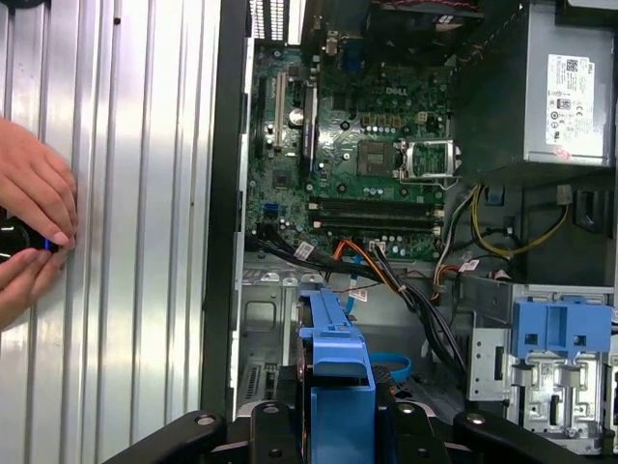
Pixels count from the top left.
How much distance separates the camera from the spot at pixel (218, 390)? around 28.9 cm
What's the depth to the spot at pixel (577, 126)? around 32.7 cm
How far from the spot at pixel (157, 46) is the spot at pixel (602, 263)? around 52.6 cm
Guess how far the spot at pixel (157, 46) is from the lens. around 46.1 cm
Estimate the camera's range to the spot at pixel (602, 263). around 33.8 cm
